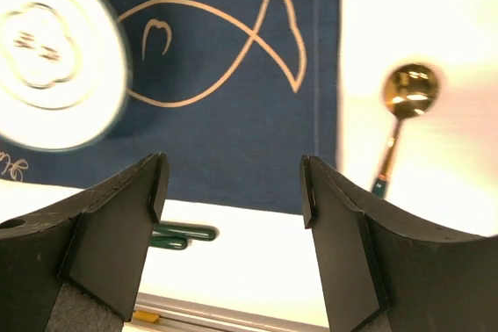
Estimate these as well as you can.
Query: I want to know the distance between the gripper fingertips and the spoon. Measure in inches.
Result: The fingertips are 7.5 in from the spoon.
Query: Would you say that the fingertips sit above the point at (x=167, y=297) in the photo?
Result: Yes.
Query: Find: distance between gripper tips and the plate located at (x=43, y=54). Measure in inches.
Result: Something like 9.8 in.
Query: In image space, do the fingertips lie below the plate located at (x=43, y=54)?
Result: Yes.
